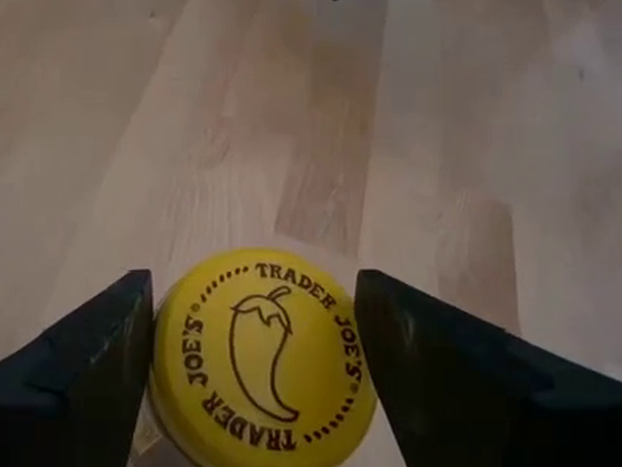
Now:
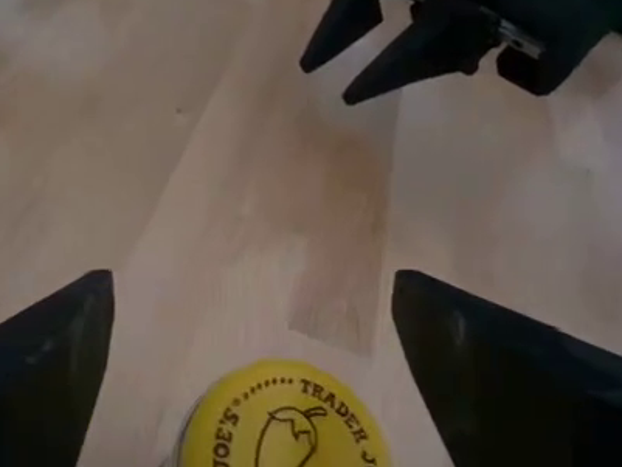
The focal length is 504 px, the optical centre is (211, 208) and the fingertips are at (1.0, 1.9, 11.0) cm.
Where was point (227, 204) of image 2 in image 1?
[207, 109]
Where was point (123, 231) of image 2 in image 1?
[98, 143]
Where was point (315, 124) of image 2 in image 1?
[299, 23]
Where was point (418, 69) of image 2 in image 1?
out of view
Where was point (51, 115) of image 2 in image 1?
[16, 21]
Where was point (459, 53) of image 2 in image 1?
out of view
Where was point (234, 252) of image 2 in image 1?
[217, 154]
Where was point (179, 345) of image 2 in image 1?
[161, 251]
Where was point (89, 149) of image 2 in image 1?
[58, 58]
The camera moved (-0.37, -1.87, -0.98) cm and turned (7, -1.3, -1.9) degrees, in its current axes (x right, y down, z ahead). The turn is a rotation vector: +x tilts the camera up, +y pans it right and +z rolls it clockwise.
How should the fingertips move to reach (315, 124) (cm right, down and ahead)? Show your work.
Same point in image 1: (299, 23)
Lens distortion: small
Corrected for the turn = (299, 23) rotated by (-7, 1.3, 1.9) degrees = (312, 93)
Disparity in y = 93 - 124 = -31 px
Pixels from centre = 93 - 208 = -115 px
Depth = (focal length * move down - pixels from centre * move ahead) / disparity = (504 * (-1.87) - (-115) * (-0.98)) / (-31) = (-942.48 - 112.7) / (-31) = -1055.18 / (-31) = 34.0 cm
Right of the camera = (x - centre x) * depth / focal length = (315 - 211) * 34.0 / 504 = 7.0 cm
Down from the camera = (y - centre y) * depth / focal length = (124 - 208) * 34.0 / 504 = -5.7 cm
From the fingertips = (right, down, depth) - fingertips = (7.0, -5.7, 34.0) - (1.0, 1.9, 11.0) = (6.0, -7.6, 23.0) cm
If I closed now, would that point be between the fingertips? no
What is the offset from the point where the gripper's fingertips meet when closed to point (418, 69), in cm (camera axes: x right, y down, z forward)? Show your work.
Same point in image 1: out of view, so can't triangulate
Depth ≈ 29.2 cm
Right of the camera = (x - centre x) * depth / focal length = (418 - 211) * 29.2 / 504 = 12.0 cm
Down from the camera = (y - centre y) * depth / focal length = (69 - 208) * 29.2 / 504 = -8.1 cm
From the fingertips = (right, down, depth) - fingertips = (12.0, -8.1, 29.2) - (1.0, 1.9, 11.0) = (11.0, -10.0, 18.2) cm
If I closed now, would that point be between the fingertips? no
